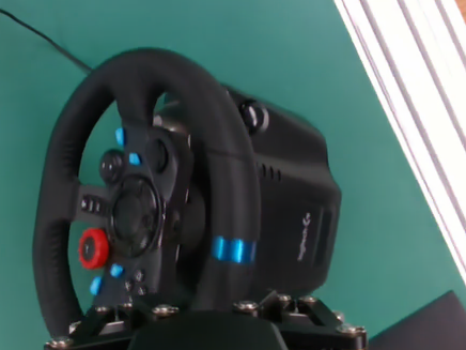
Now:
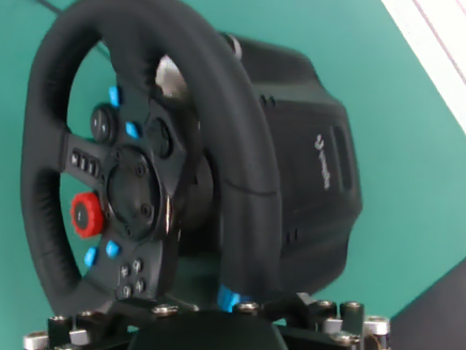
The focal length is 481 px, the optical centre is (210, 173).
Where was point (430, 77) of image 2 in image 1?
[403, 149]
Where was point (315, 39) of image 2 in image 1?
[304, 104]
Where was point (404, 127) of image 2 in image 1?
[374, 192]
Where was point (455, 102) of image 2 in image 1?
[423, 174]
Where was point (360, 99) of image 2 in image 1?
[338, 162]
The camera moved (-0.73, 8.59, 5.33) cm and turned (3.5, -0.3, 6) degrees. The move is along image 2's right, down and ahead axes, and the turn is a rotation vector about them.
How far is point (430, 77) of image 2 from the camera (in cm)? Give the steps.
Same point in image 1: (403, 149)
Lens distortion: small
With the camera's turn undone = (403, 149) rotated by (-3.5, 0.3, -6) degrees = (403, 158)
Shift in y = 158 − 77 = 81 px
Pixels from centre = 158 − 173 = -15 px
Depth = (focal length × move down − pixels from centre × move ahead) / shift = (481 × 8.59 − (-15) × 5.33) / 81 = (4131.79 − (-79.95)) / 81 = 4211.74 / 81 = 52.0 cm
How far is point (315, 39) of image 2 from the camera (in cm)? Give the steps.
Same point in image 1: (304, 104)
Lens distortion: small
With the camera's turn undone = (304, 104) rotated by (-3.5, 0.3, -6) degrees = (300, 124)
Shift in y = 124 − 39 = 85 px
Pixels from centre = 124 − 173 = -49 px
Depth = (focal length × move down − pixels from centre × move ahead) / shift = (481 × 8.59 − (-49) × 5.33) / 85 = (4131.79 − (-261.17)) / 85 = 4392.96 / 85 = 51.7 cm
